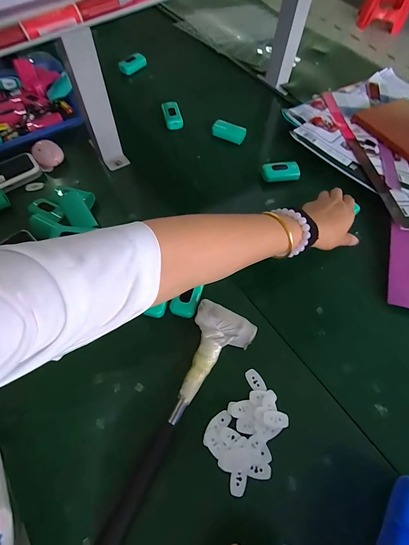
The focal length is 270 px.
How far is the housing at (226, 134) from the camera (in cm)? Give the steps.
Endpoints: (212, 126), (245, 137)
True size ≈ 7.2 cm
Apparent size = √((245 - 212)² + (137 - 126)²) = 35 px
Distance from the camera = focal length · true size / apparent size = 270 · 7.2 / 35 = 55.5 cm
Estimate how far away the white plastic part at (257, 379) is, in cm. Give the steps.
Endpoints: (250, 369), (264, 391)
True size ≈ 3.2 cm
Apparent size = √((264 - 250)² + (391 - 369)²) = 26 px
Distance from the camera = focal length · true size / apparent size = 270 · 3.2 / 26 = 33.2 cm
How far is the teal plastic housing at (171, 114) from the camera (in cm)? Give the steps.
Endpoints: (168, 101), (176, 130)
True size ≈ 6.4 cm
Apparent size = √((176 - 168)² + (130 - 101)²) = 30 px
Distance from the camera = focal length · true size / apparent size = 270 · 6.4 / 30 = 57.6 cm
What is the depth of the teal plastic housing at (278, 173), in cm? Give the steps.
Endpoints: (261, 173), (300, 170)
True size ≈ 7.3 cm
Apparent size = √((300 - 261)² + (173 - 170)²) = 39 px
Distance from the camera = focal length · true size / apparent size = 270 · 7.3 / 39 = 50.5 cm
